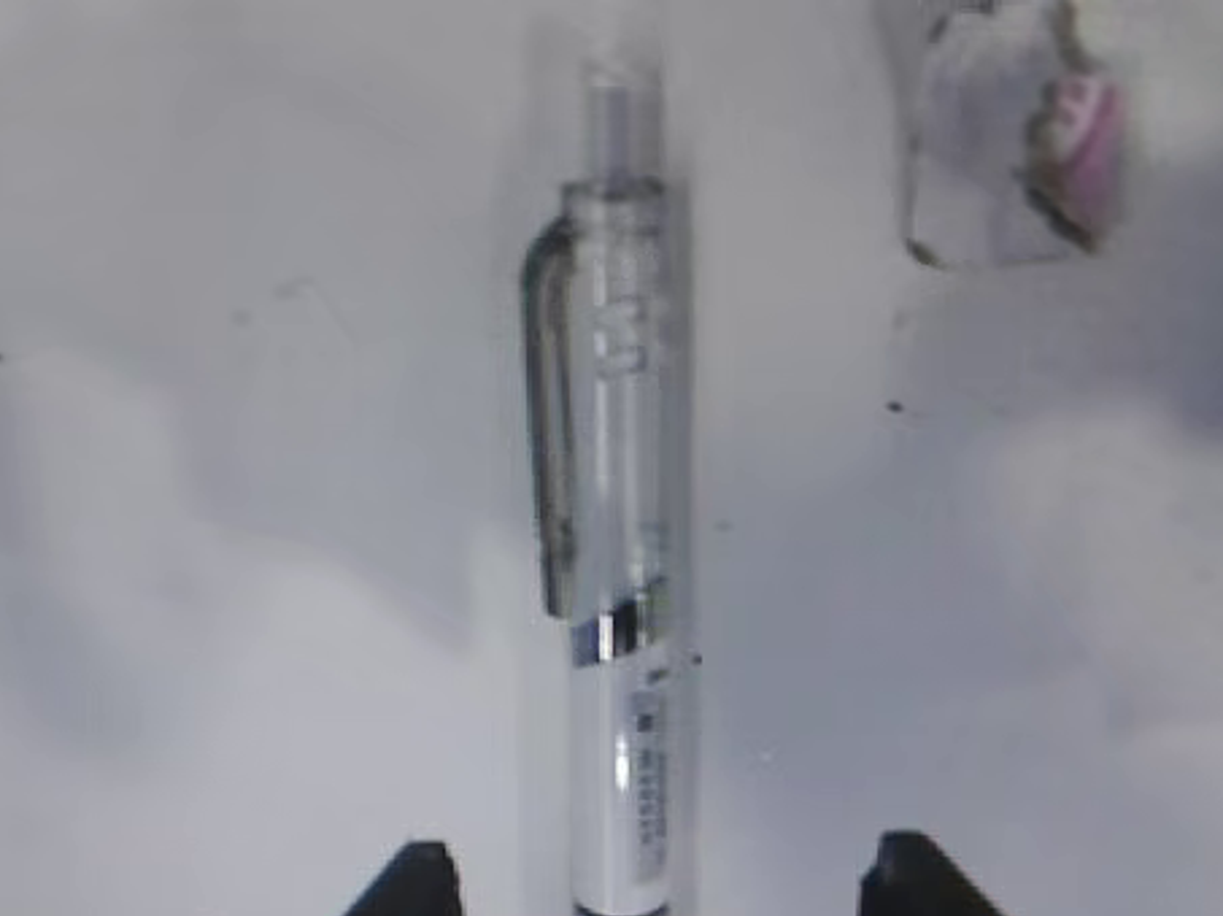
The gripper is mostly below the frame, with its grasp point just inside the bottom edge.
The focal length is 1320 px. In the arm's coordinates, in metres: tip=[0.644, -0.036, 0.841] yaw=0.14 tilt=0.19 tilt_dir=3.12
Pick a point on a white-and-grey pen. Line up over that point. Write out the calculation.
White-and-grey pen: pixel (619, 679)
Where the gripper would land: (705, 685)
Offset right in the picture: about -0.010 m
Offset up in the picture: about 0.003 m
Picture right, in the arm's axes = (cos(yaw), sin(yaw)) = (cos(0.14), sin(0.14)) = (0.990, 0.140)
Picture up, in the arm's axes = (-sin(yaw), cos(yaw)) = (-0.140, 0.990)
Move = offset right * picture right + offset up * picture up = -0.010 * (0.990, 0.140) + 0.003 * (-0.140, 0.990) = (-0.010, 0.002) m
Goal = tip + move = (0.644, -0.036) + (-0.010, 0.002) = (0.634, -0.034) m
Distance to move = sqrt((-0.010)^2 + 0.002^2) = 0.010 m
Already lined up (within 0.02 m)? 0.010 < 0.02, so yes
